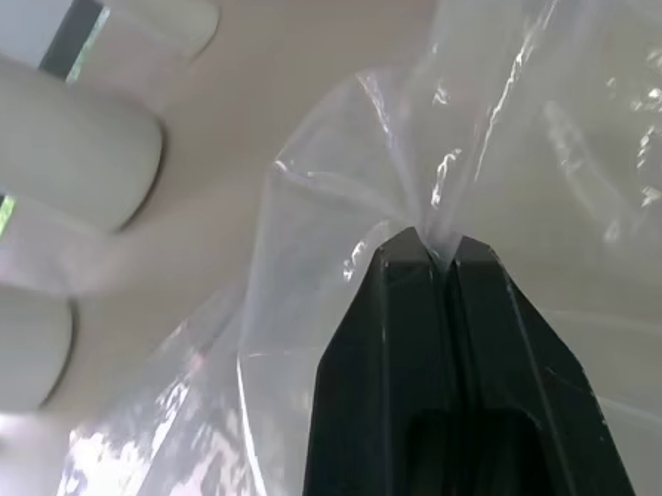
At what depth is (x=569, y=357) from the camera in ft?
0.22

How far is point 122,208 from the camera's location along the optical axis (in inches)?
13.22

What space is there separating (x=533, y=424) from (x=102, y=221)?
0.32m

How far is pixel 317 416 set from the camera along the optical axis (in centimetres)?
6.3

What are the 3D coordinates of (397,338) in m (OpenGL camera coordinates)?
(0.008, -0.011, -0.068)

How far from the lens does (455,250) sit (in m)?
0.09

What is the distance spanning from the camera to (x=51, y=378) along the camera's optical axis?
1.083 ft

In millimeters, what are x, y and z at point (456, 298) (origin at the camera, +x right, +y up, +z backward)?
(16, -7, -75)

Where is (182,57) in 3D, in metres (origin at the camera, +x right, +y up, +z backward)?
(-0.093, 0.121, -0.372)

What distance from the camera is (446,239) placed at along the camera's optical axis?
0.09 m

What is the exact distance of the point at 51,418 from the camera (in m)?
0.34

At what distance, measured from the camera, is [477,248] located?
0.09m

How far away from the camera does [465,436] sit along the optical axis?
6.3 centimetres
